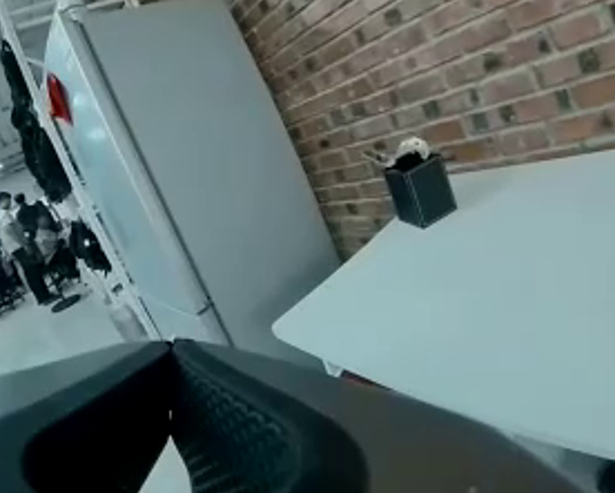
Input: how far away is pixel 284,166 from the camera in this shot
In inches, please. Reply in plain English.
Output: In this image, the depth of pixel 284,166 is roughly 40.7 inches.
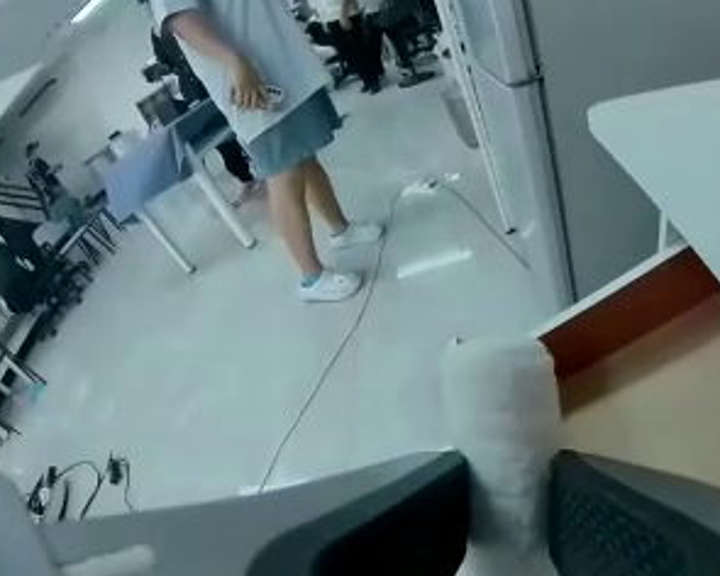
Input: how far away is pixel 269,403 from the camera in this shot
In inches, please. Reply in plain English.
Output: In this image, the depth of pixel 269,403 is roughly 51.6 inches.
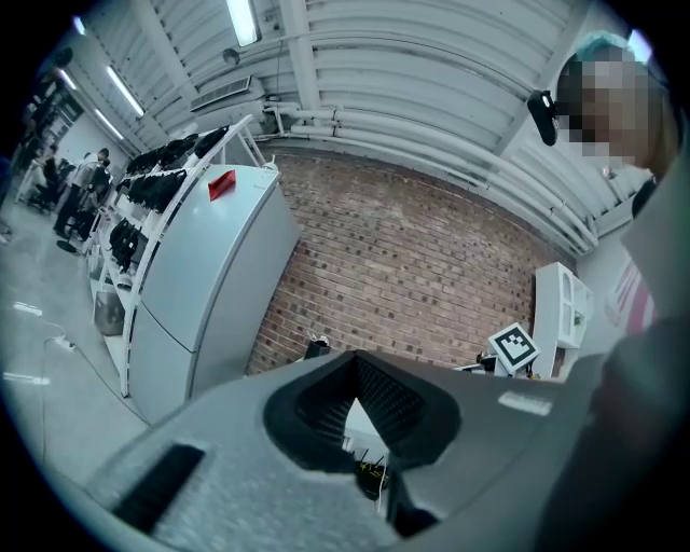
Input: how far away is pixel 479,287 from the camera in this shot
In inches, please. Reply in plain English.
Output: In this image, the depth of pixel 479,287 is roughly 42.5 inches.
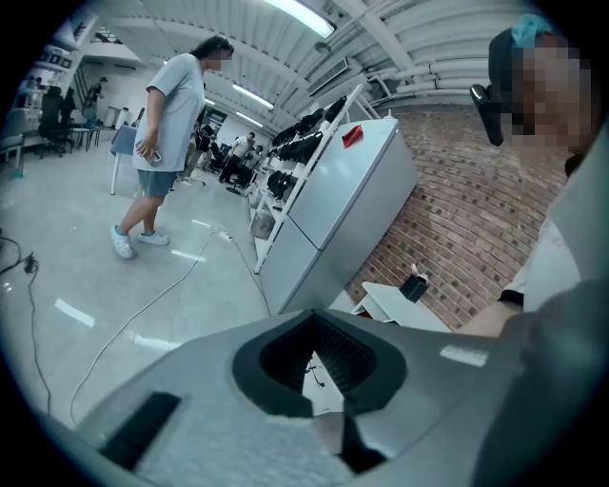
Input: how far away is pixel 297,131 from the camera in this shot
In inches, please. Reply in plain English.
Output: In this image, the depth of pixel 297,131 is roughly 67.7 inches.
